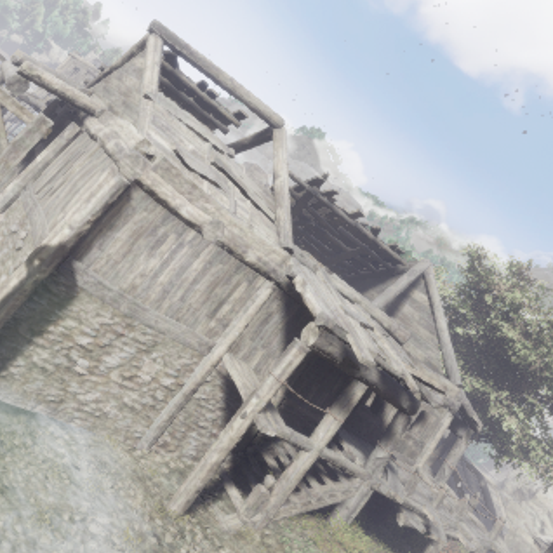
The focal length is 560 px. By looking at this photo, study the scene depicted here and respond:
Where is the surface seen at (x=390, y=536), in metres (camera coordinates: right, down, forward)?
(3.76, 8.46, 20.26)

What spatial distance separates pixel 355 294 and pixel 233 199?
550cm

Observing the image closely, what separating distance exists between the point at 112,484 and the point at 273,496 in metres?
3.87

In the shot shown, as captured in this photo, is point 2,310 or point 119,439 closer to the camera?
point 2,310

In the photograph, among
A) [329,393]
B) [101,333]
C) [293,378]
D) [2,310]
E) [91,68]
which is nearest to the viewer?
[2,310]

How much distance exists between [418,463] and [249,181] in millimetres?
11779

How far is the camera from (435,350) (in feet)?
69.1

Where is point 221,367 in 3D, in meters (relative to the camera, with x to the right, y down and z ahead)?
(-1.43, 2.21, 14.73)

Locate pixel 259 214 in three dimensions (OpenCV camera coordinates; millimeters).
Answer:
(-455, -1700, 14465)

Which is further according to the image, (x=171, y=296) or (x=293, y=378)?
(x=293, y=378)

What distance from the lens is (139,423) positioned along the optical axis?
1423cm

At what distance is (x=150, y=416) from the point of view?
46.9 feet

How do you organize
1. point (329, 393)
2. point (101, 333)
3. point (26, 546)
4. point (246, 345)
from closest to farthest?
point (26, 546), point (101, 333), point (246, 345), point (329, 393)

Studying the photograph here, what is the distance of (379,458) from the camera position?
15510 mm

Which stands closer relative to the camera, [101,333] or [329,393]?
[101,333]

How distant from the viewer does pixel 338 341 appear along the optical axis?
522 inches

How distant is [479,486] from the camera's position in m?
39.2

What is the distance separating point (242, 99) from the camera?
16459 millimetres

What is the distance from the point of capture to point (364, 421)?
18.3 metres

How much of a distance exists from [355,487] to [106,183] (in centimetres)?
1000

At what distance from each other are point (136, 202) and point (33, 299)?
9.54 feet

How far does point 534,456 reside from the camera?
27.1m

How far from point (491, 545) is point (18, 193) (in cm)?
1830
